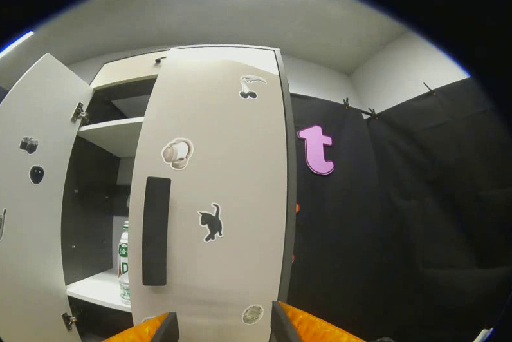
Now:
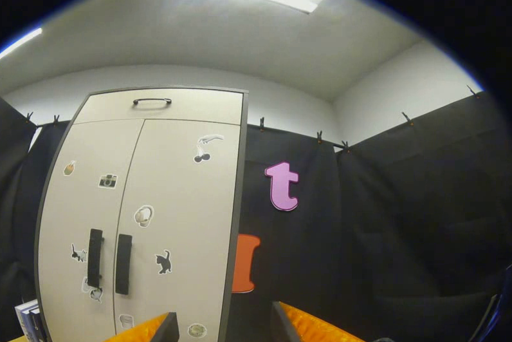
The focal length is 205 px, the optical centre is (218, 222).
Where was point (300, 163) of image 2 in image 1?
[331, 127]
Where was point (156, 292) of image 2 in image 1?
[202, 267]
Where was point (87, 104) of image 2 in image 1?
[103, 70]
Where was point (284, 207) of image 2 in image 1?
[321, 170]
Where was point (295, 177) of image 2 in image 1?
[329, 140]
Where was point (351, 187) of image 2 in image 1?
[385, 153]
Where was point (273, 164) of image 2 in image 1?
[305, 127]
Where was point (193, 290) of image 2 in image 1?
[249, 256]
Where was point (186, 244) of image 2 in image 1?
[238, 197]
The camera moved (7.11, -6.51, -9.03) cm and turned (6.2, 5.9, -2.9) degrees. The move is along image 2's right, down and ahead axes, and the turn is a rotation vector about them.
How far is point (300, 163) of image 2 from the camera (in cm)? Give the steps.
Same point in image 1: (331, 127)
Lens distortion: too large to triangulate
Depth by eye ≈ 112.6 cm
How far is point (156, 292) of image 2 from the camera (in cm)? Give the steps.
Same point in image 1: (202, 267)
Lens distortion: too large to triangulate
Depth by eye ≈ 42.9 cm
